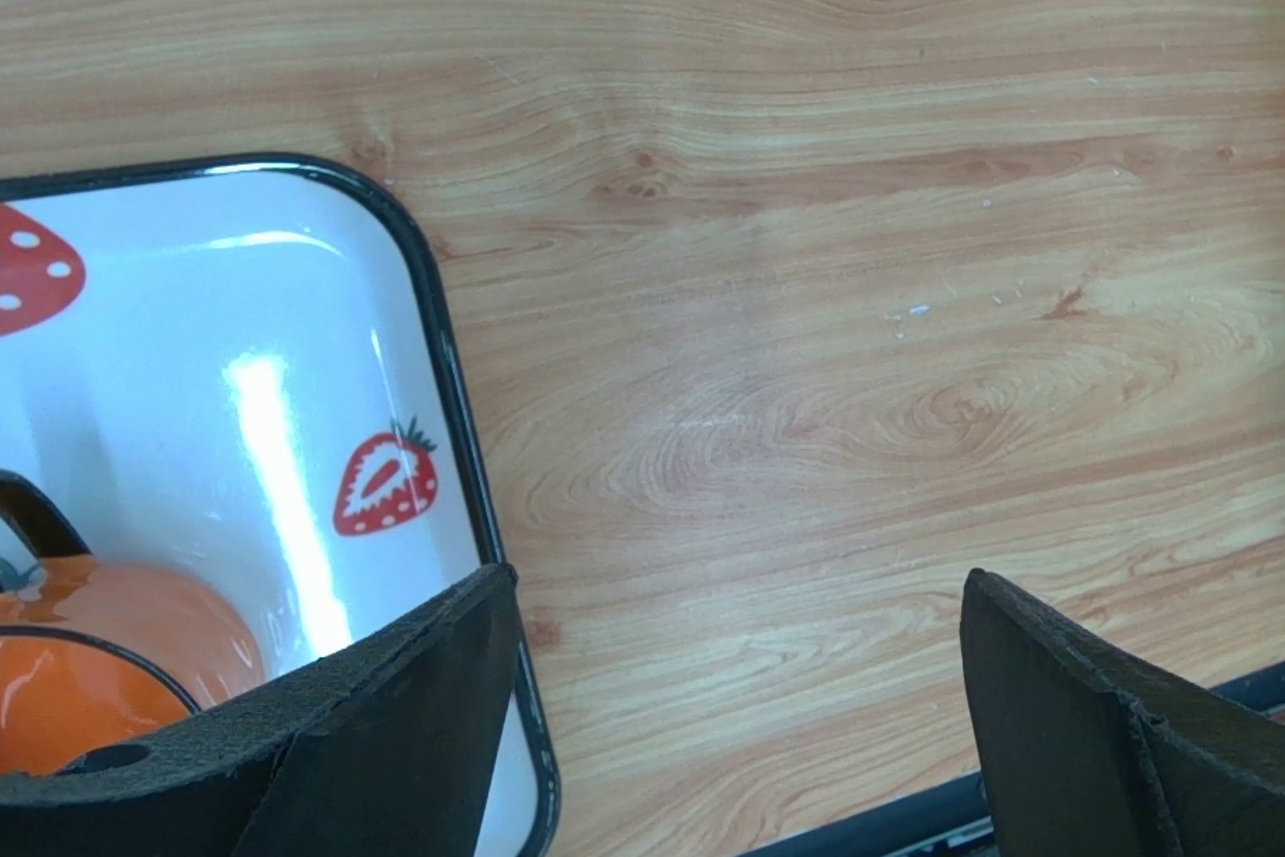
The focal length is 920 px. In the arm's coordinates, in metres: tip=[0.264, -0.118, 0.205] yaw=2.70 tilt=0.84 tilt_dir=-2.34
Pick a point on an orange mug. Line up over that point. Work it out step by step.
Orange mug: pixel (151, 657)
Going straight down, the gripper lands at: (556, 479)
Gap right in the picture ≈ -0.111 m
Gap up in the picture ≈ -0.034 m
Picture right, in the arm's axes = (cos(yaw), sin(yaw)) = (cos(2.70), sin(2.70)) = (-0.904, 0.427)
Picture up, in the arm's axes = (-sin(yaw), cos(yaw)) = (-0.427, -0.904)
Move = gap right × picture right + gap up × picture up = -0.111 × (-0.904, 0.427) + (-0.034) × (-0.427, -0.904) = (0.115, -0.017) m
New position = tip + move = (0.264, -0.118) + (0.115, -0.017) = (0.379, -0.135) m
Distance to move = √(0.115² + (-0.017)²) = 0.116 m
Lined up before moving (within 0.02 m)? 0.116 ≥ 0.02, so no
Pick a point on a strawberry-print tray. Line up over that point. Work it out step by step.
Strawberry-print tray: pixel (151, 334)
Going straight down, the gripper lands at: (556, 479)
Gap right in the picture ≈ -0.126 m
Gap up in the picture ≈ 0.048 m
Picture right, in the arm's axes = (cos(yaw), sin(yaw)) = (cos(2.70), sin(2.70)) = (-0.904, 0.427)
Picture up, in the arm's axes = (-sin(yaw), cos(yaw)) = (-0.427, -0.904)
Move = gap right × picture right + gap up × picture up = -0.126 × (-0.904, 0.427) + 0.048 × (-0.427, -0.904) = (0.093, -0.097) m
New position = tip + move = (0.264, -0.118) + (0.093, -0.097) = (0.357, -0.215) m
Distance to move = √(0.093² + (-0.097)²) = 0.134 m
Lined up before moving (within 0.02 m)? 0.134 ≥ 0.02, so no
